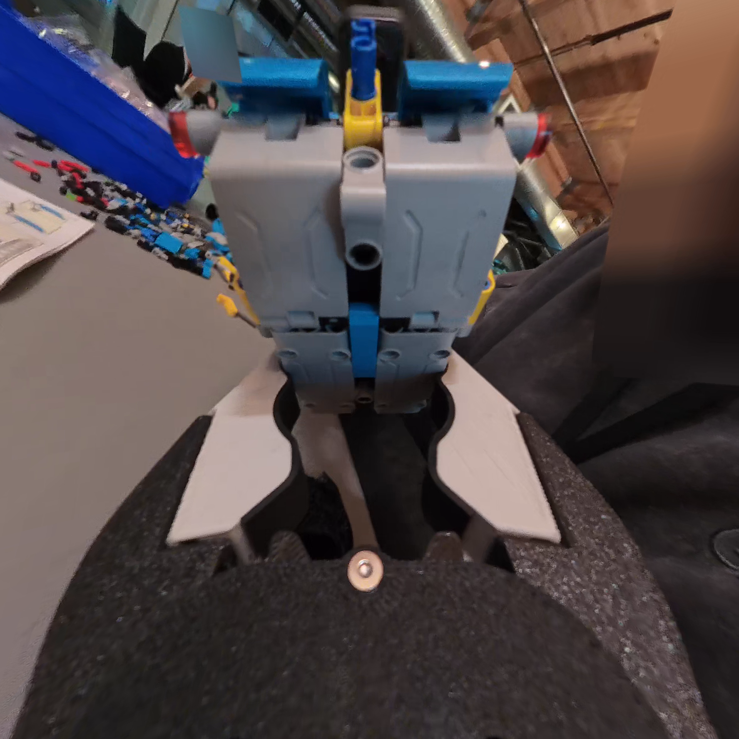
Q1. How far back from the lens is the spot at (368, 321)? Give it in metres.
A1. 0.085m.

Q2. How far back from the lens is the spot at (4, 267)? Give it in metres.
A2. 0.186m.

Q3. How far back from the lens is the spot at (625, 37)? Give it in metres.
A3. 2.592m.

